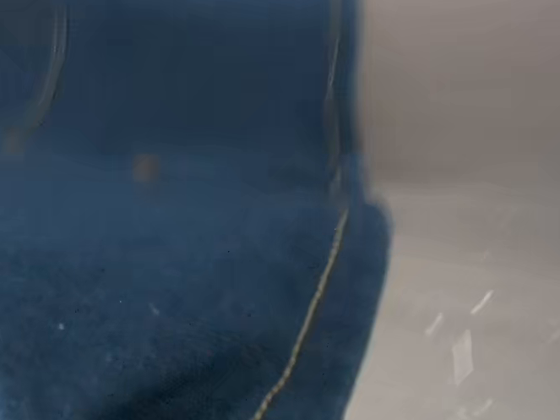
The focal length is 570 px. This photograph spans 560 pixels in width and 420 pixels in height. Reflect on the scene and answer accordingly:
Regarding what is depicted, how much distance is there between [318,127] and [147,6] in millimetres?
140

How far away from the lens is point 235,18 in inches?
14.43

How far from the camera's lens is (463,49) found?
1.154 ft

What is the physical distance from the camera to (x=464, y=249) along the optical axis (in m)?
0.33

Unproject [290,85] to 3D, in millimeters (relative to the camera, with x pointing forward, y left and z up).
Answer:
(350, -3, 67)

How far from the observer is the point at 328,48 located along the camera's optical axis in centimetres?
35.6

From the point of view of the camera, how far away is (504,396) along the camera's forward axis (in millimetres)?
314

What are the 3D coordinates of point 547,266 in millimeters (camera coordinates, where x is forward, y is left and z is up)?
(325, -108, -21)

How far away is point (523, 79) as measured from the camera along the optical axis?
0.34 meters

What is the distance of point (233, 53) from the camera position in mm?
360

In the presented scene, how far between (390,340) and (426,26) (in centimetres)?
15.8

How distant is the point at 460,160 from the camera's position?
33.9 cm

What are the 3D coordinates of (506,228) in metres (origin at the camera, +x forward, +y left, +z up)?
(0.330, -0.095, -0.006)

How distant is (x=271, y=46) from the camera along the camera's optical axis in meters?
0.36
